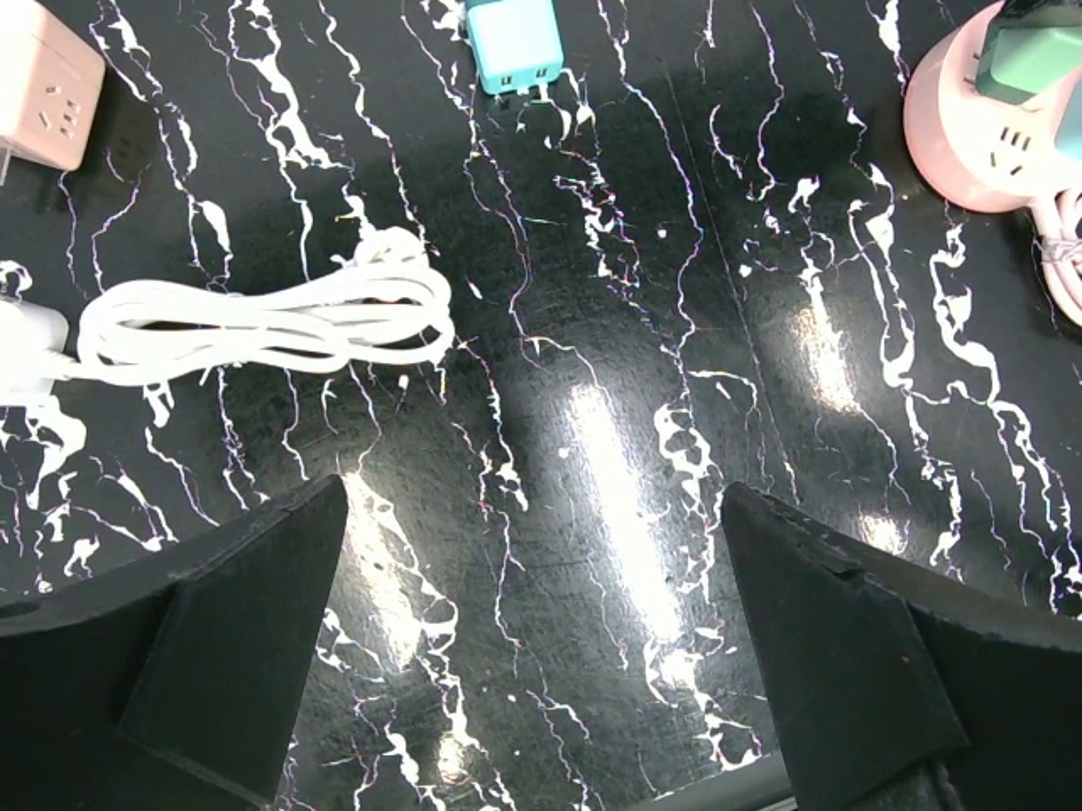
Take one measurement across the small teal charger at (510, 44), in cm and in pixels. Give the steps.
Physical span ≈ 4.2 cm
Edge pixels: (473, 49), (560, 39)
Span in the image = √((560 − 473)² + (49 − 39)²) = 88 px
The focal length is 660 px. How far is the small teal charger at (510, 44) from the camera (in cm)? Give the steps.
Depth = focal length × physical span ÷ span in the image = 660 × 4.2 ÷ 88 = 31.5 cm
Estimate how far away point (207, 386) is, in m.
0.33
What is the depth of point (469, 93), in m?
0.34
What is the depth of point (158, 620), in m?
0.08
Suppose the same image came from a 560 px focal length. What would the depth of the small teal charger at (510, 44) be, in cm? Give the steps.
Depth = focal length × physical span ÷ span in the image = 560 × 4.2 ÷ 88 = 26.7 cm
